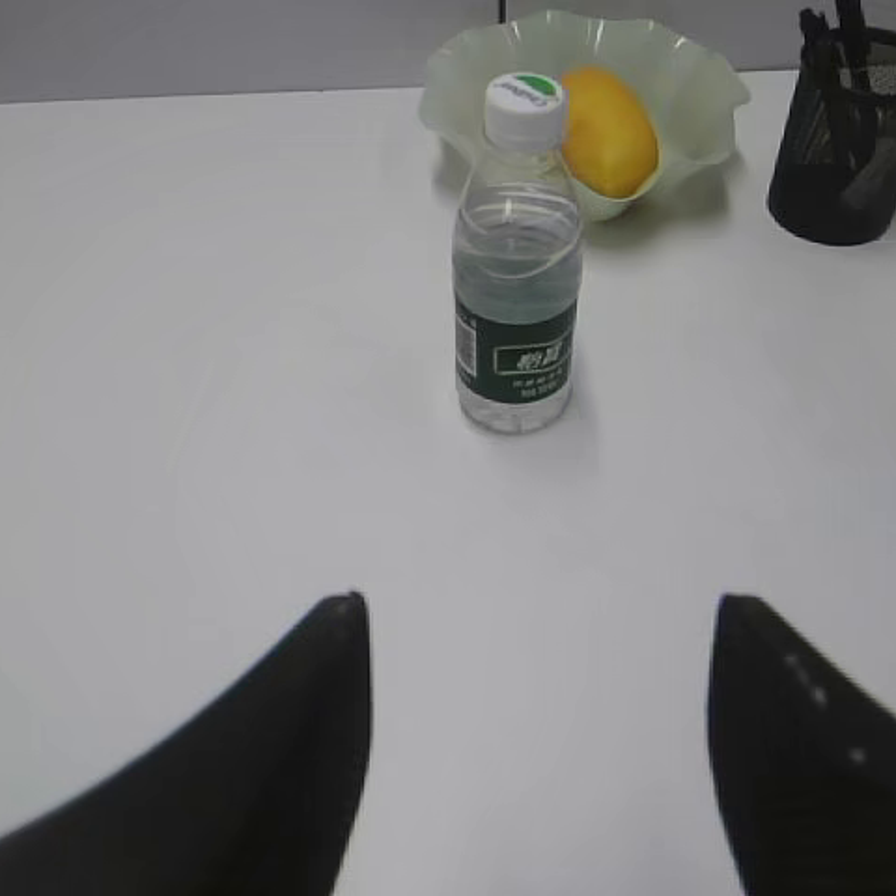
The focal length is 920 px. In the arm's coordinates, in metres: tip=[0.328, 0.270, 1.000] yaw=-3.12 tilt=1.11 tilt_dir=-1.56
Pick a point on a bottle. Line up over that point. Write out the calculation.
Bottle: at (514, 260)
Where the gripper would land: below the picture
Gap right in the picture: about -0.003 m
Gap up in the picture: about 0.252 m
Picture right, in the arm's axes = (cos(yaw), sin(yaw)) = (cos(-3.12), sin(-3.12)) = (-1.000, -0.022)
Picture up, in the arm's axes = (-sin(yaw), cos(yaw)) = (0.022, -1.000)
Move = gap right * picture right + gap up * picture up = -0.003 * (-1.000, -0.022) + 0.252 * (0.022, -1.000) = (0.009, -0.252) m
New position = tip + move = (0.328, 0.270) + (0.009, -0.252) = (0.337, 0.018) m
Distance to move = sqrt(0.009^2 + (-0.252)^2) = 0.252 m
Lined up to begin with (within 0.02 m)? 0.252 >= 0.02, so no
